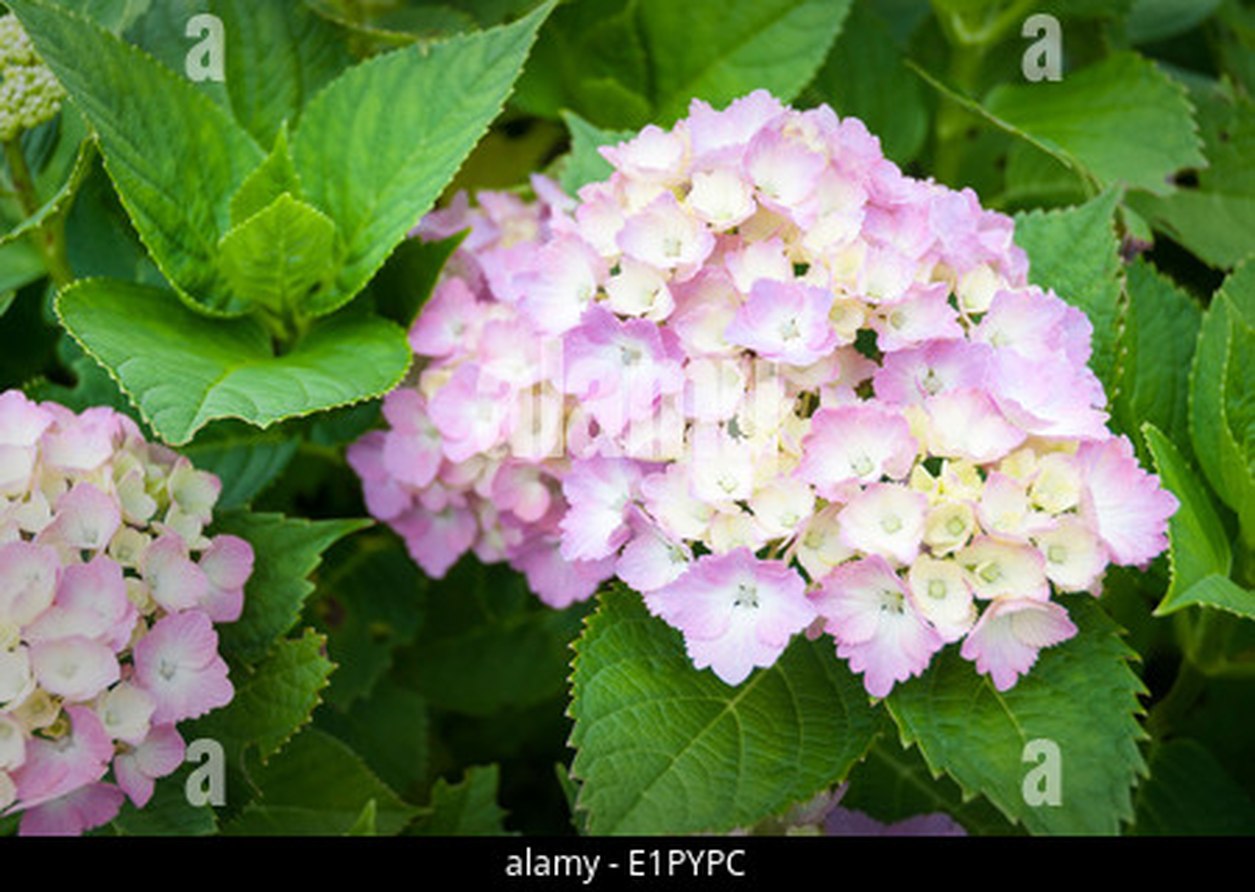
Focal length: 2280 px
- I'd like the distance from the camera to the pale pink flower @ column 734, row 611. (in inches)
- roughly 20 inches
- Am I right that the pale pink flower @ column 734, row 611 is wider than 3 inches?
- no
